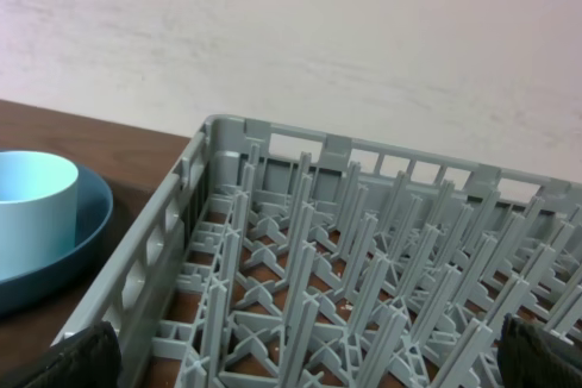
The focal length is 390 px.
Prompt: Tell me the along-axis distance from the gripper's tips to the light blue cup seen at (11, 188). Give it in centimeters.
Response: 19.8 centimeters

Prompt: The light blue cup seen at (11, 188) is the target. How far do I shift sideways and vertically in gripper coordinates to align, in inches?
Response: left by 8.7 inches and down by 1.3 inches

